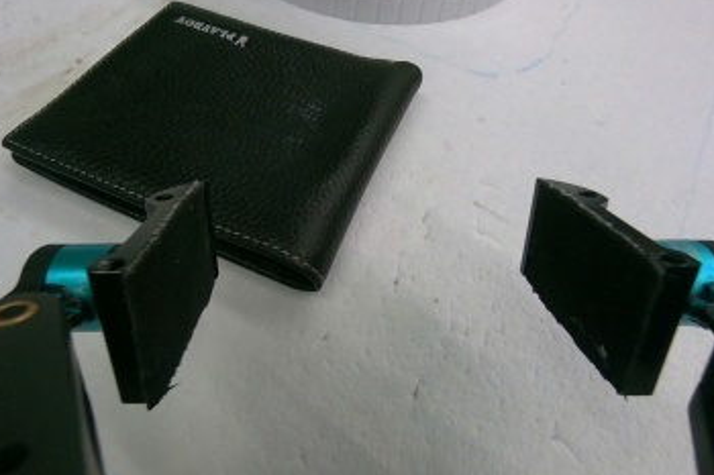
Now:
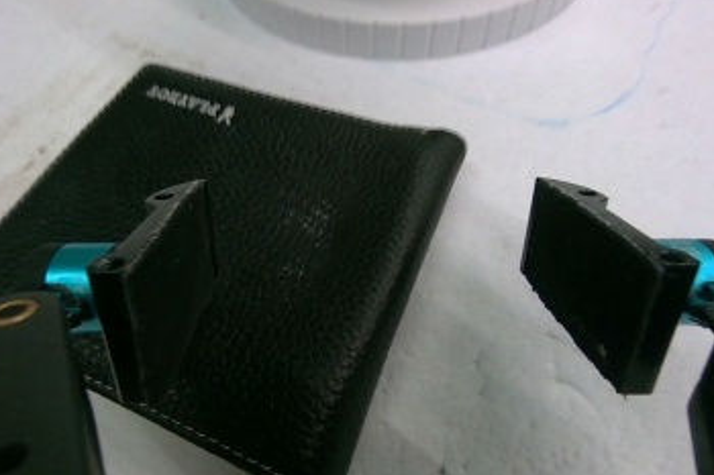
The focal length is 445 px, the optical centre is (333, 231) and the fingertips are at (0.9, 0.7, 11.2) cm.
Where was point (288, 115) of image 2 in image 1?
[290, 44]
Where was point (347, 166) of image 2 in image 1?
[335, 79]
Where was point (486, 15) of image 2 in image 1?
out of view
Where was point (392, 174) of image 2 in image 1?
[368, 85]
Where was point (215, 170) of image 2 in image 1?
[232, 76]
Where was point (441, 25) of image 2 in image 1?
out of view
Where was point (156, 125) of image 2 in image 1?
[183, 43]
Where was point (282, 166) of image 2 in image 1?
[285, 77]
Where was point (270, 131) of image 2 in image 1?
[276, 53]
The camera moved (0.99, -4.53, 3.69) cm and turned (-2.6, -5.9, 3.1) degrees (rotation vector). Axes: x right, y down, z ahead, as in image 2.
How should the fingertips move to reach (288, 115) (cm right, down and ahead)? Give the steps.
Same point in image 1: (290, 44)
Lens distortion: small
Corrected for the turn = (290, 44) rotated by (2.6, 5.9, -3.1) degrees = (325, 22)
Shift in y = 22 - 115 = -93 px
Pixels from centre = 22 - 231 = -209 px
Depth = (focal length × move down - pixels from centre × move ahead) / shift = (445 × (-4.53) - (-209) × 3.69) / (-93) = (-2015.85 - (-771.21)) / (-93) = -1244.64 / (-93) = 13.4 cm
Right of the camera = (x - centre x) × depth / focal length = (288 - 333) × 13.4 / 445 = -1.4 cm
Down from the camera = (y - centre y) × depth / focal length = (115 - 231) × 13.4 / 445 = -3.5 cm
From the fingertips = (right, down, depth) - fingertips = (-1.4, -3.5, 13.4) - (0.9, 0.7, 11.2) = (-2.3, -4.2, 2.2) cm
Is that point where the fingertips would close? no
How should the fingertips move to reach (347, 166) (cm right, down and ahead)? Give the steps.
Same point in image 1: (335, 79)
Lens distortion: small
Corrected for the turn = (335, 79) rotated by (2.6, 5.9, -3.1) degrees = (372, 54)
Shift in y = 54 - 166 = -112 px
Pixels from centre = 54 - 231 = -177 px
Depth = (focal length × move down - pixels from centre × move ahead) / shift = (445 × (-4.53) - (-177) × 3.69) / (-112) = (-2015.85 - (-653.13)) / (-112) = -1362.72 / (-112) = 12.2 cm
Right of the camera = (x - centre x) × depth / focal length = (347 - 333) × 12.2 / 445 = 0.4 cm
Down from the camera = (y - centre y) × depth / focal length = (166 - 231) × 12.2 / 445 = -1.8 cm
From the fingertips = (right, down, depth) - fingertips = (0.4, -1.8, 12.2) - (0.9, 0.7, 11.2) = (-0.5, -2.5, 1.0) cm
Is that point where the fingertips would close? no
